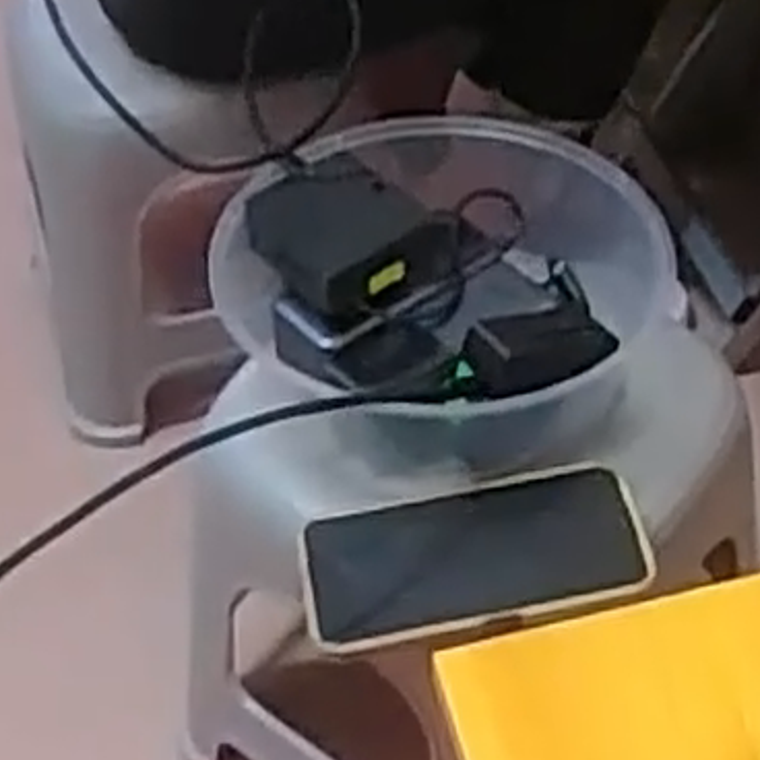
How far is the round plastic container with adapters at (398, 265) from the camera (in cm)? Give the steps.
Edge pixels: (211, 301), (659, 211)
Physical size ~ 25.0 cm
Size in the image = sqrt((659 - 211)**2 + (301 - 211)**2) = 457 px
Focal length ~ 1490 px
Distance from the camera = focal length * physical size / size in the image = 1490 * 25.0 / 457 = 81.5 cm
